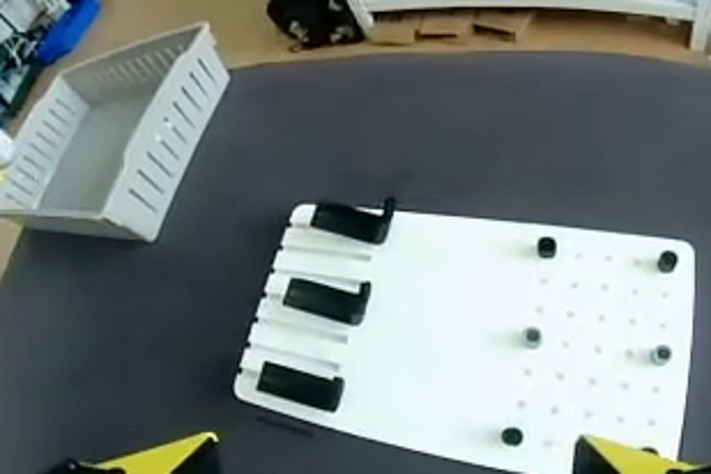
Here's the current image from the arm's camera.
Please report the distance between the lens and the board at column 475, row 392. 28.7 centimeters
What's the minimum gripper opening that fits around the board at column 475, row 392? 15.8 centimeters
